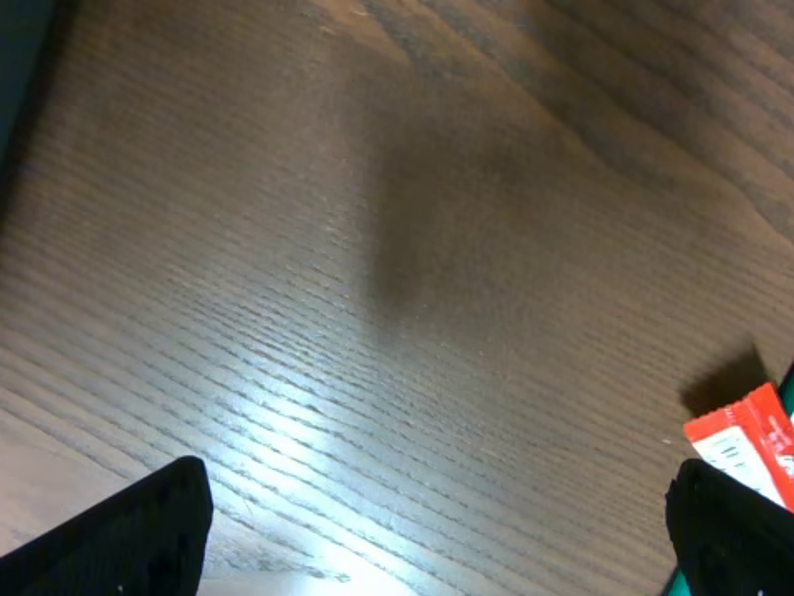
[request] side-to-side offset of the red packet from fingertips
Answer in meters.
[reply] right 0.109
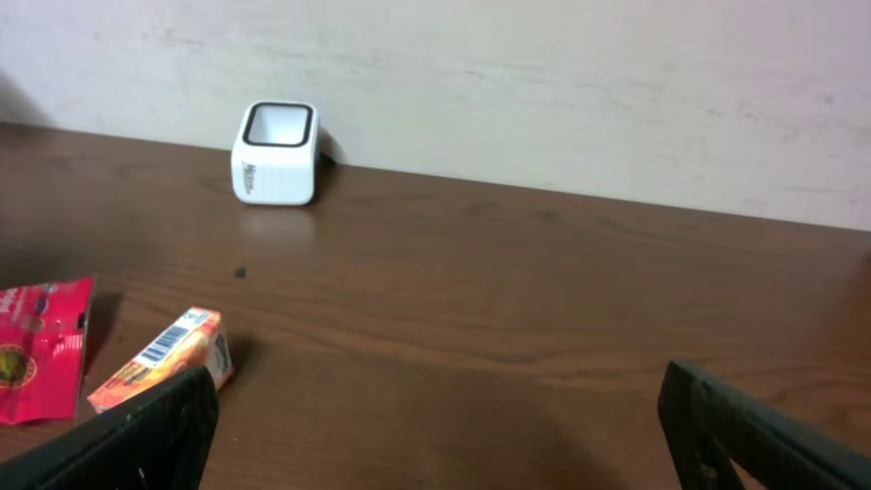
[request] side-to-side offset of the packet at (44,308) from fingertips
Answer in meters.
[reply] left 0.260
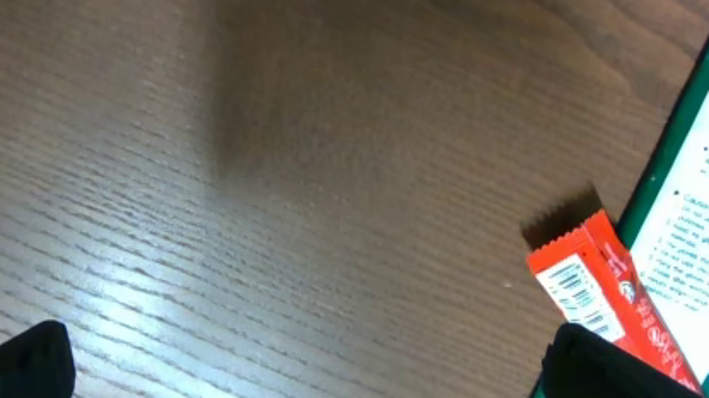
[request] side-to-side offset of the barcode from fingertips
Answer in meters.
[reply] right 0.092
